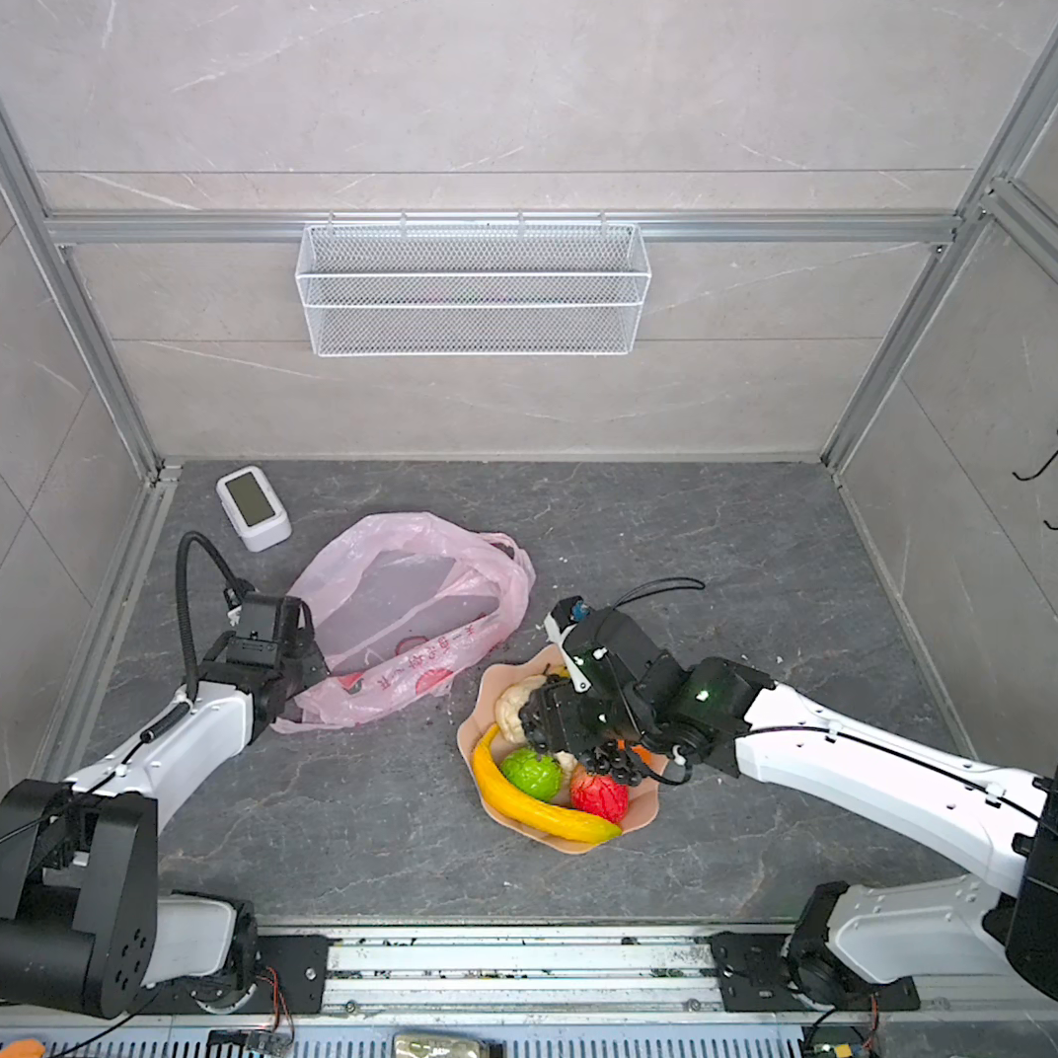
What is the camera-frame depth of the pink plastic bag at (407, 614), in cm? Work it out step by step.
Opposite edges: (396, 713), (418, 514)
Actual span ≈ 26.4 cm
Span in the image = √((418 - 396)² + (713 - 514)²) = 200 px
Focal length ≈ 720 px
Distance = focal length · actual span / span in the image = 720 · 26.4 / 200 = 95.0 cm
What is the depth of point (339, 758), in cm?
90.5
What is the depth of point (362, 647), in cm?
100.4
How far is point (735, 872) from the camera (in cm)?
82.1
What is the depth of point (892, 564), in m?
1.134
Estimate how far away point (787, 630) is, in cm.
102.6
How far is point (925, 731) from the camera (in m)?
0.928
